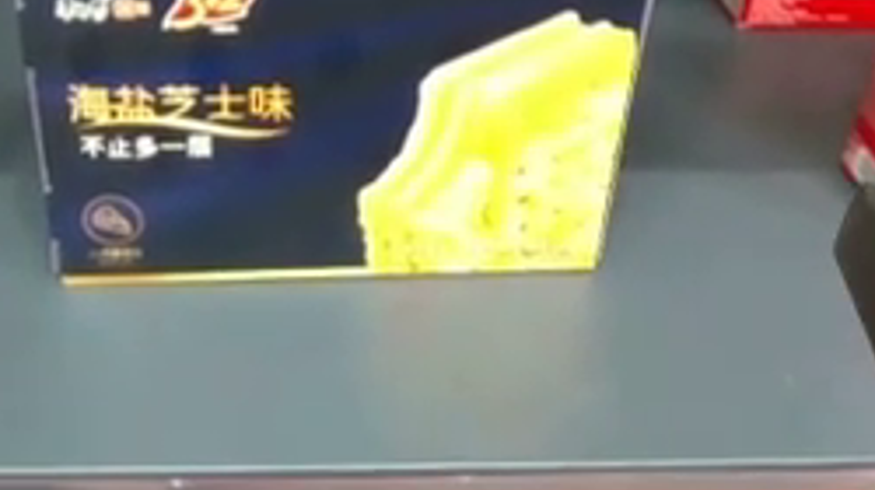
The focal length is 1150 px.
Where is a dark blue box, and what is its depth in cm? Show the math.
Pixel: (337, 64)
Edge pixels: (33, 87), (631, 87)
Size in the image = 631 - 33 = 598 px
Real size: about 15.4 cm
Depth = focal length * real size / size in the image = 1150 * 15.4 / 598 = 29.6 cm
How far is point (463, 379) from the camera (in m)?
0.297
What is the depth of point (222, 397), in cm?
29.1
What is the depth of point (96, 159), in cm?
29.9
